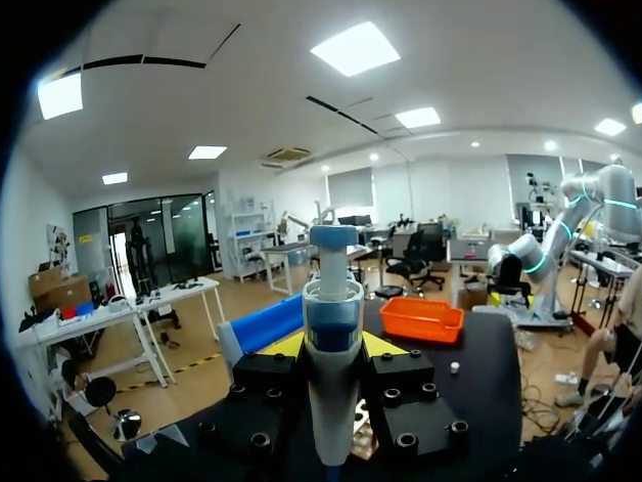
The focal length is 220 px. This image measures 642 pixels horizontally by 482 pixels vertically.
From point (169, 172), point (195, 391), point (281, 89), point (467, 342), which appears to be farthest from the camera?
point (169, 172)

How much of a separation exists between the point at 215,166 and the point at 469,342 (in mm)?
5112

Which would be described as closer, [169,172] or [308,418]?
[308,418]

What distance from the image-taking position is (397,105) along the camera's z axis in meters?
2.392

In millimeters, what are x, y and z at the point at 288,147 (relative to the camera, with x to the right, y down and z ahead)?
(-644, -1836, 3980)

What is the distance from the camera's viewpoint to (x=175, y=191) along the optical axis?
15.530 feet

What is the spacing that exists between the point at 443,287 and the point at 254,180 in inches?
189.08

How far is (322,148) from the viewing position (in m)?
4.286

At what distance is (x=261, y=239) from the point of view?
16.780 feet

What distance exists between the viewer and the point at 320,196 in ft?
22.026

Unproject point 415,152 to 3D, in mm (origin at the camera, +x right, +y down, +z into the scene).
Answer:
(2148, -2061, 4389)

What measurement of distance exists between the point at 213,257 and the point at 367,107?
533.1 centimetres

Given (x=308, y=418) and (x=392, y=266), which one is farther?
(x=392, y=266)

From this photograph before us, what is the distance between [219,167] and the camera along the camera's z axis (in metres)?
4.381

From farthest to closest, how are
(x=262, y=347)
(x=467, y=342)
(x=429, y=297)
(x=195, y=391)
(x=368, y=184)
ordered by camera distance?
(x=368, y=184) > (x=429, y=297) > (x=195, y=391) > (x=467, y=342) > (x=262, y=347)

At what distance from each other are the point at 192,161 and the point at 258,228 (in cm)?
233.7

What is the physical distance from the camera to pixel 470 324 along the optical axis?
631mm

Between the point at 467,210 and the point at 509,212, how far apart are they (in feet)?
3.671

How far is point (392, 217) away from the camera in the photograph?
550.1 cm

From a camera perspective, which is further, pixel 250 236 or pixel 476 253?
pixel 250 236

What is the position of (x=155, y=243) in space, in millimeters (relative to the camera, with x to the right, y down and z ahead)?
(-4169, -13, 4319)

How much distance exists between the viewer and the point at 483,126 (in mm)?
2553

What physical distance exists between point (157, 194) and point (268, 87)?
4449 mm
